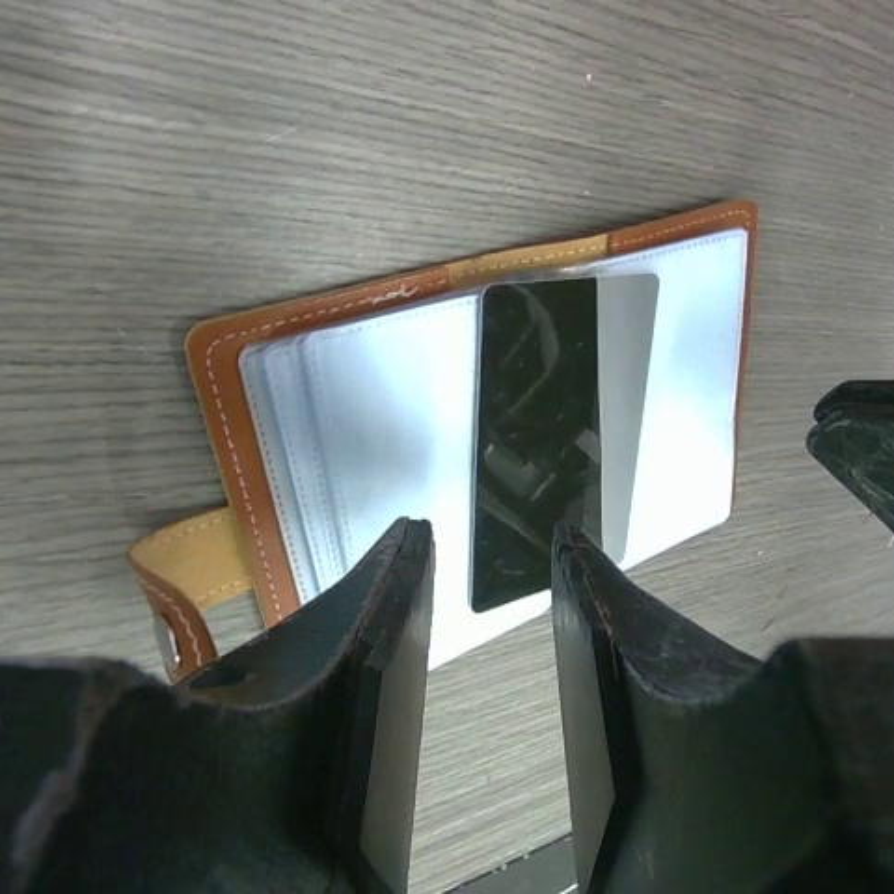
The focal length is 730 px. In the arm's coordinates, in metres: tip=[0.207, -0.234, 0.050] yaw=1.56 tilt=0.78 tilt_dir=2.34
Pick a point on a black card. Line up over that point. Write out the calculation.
Black card: at (533, 438)
Where the gripper would land: (419, 492)
Gap right in the image ≈ 0.031 m
Gap up in the image ≈ 0.008 m
Image right, in the arm's axes = (cos(yaw), sin(yaw)) = (cos(1.56), sin(1.56)) = (0.011, 1.000)
Image up, in the arm's axes = (-sin(yaw), cos(yaw)) = (-1.000, 0.011)
Move = gap right * image right + gap up * image up = 0.031 * (0.011, 1.000) + 0.008 * (-1.000, 0.011) = (-0.008, 0.031) m
Target = tip + move = (0.207, -0.234) + (-0.008, 0.031) = (0.199, -0.203) m
Length of the move = sqrt((-0.008)^2 + 0.031^2) = 0.032 m
Lined up before moving (within 0.02 m)? 0.032 >= 0.02, so no
